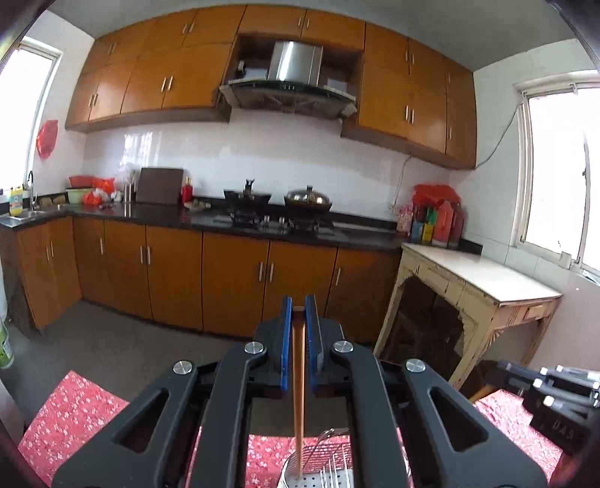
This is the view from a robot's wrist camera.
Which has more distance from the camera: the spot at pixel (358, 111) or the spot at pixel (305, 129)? Given the spot at pixel (305, 129) and the spot at pixel (358, 111), the farther one from the lens is the spot at pixel (305, 129).
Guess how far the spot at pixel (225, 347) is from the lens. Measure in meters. The spot at pixel (225, 347) sits 1.29 metres from the camera.
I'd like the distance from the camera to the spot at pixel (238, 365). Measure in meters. The spot at pixel (238, 365) has a depth from the camera of 0.07 metres.
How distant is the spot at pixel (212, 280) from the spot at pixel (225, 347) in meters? The distance of the spot at pixel (225, 347) from the spot at pixel (212, 280) is about 0.43 metres.
